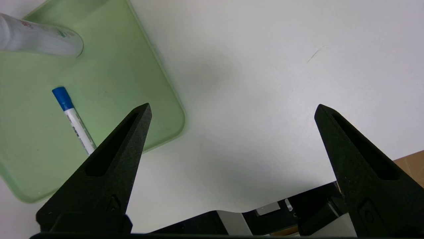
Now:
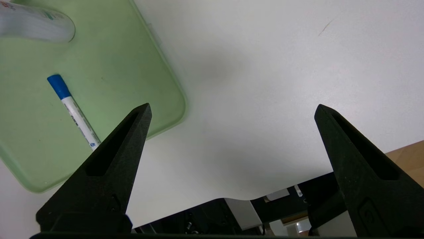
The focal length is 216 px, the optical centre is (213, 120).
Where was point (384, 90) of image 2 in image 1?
[365, 112]
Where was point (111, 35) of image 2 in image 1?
[117, 52]
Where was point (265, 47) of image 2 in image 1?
[260, 70]
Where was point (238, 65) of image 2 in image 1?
[235, 85]
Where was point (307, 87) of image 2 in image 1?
[298, 107]
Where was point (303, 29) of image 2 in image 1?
[294, 55]
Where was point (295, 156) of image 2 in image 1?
[286, 171]
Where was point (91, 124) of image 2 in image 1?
[91, 135]
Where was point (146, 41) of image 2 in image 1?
[150, 60]
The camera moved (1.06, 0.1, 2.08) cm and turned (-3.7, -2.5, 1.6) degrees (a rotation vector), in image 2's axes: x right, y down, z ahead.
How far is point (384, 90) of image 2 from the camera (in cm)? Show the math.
In image 1: (365, 112)
Lens distortion: small
Corrected for the turn = (365, 112) rotated by (3.7, 2.5, -1.6) degrees = (380, 93)
Shift in x = 380 - 384 = -4 px, too small to triangulate
Estimated depth ≈ 27.0 cm
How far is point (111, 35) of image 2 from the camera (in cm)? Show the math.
In image 1: (117, 52)
Lens distortion: small
Corrected for the turn = (117, 52) rotated by (3.7, 2.5, -1.6) degrees = (124, 40)
Shift in x = 124 - 111 = 13 px
Pixels from centre = 124 - 213 = -89 px
Depth = (focal length · move right - pixels from centre · move ahead) / shift = (216 · 1.06 - (-89) · 2.08) / 13 = (228.96 - (-185.12)) / 13 = 414.08 / 13 = 31.9 cm
